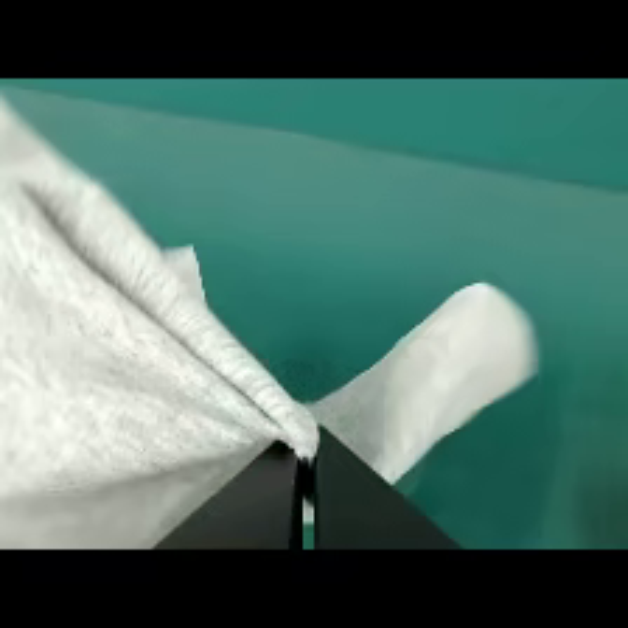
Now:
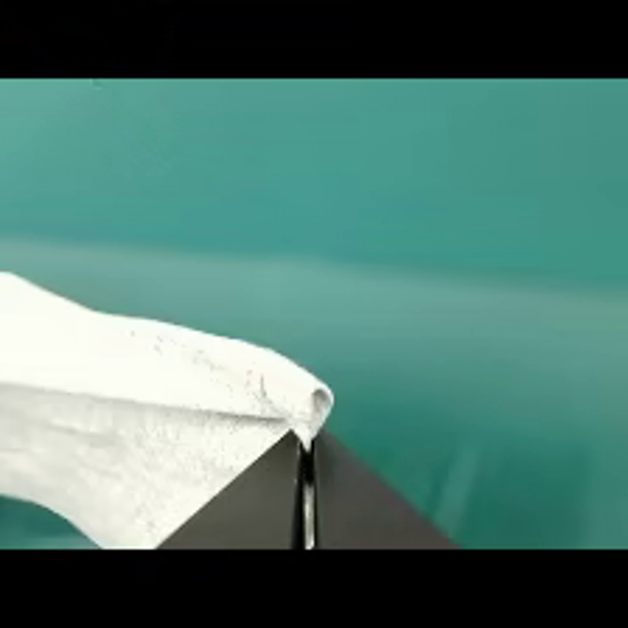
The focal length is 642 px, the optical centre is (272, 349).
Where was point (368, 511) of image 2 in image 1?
on the gripper
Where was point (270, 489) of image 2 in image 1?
on the gripper
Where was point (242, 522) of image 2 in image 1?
on the gripper
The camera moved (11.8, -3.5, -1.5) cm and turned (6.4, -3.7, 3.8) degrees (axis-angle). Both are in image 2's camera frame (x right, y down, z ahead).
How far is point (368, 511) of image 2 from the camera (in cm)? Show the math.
Same point in image 1: it moves with the camera, so can't triangulate
Estimated depth ≈ 11.8 cm
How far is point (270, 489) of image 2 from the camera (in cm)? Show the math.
Same point in image 1: it moves with the camera, so can't triangulate
Estimated depth ≈ 12.6 cm
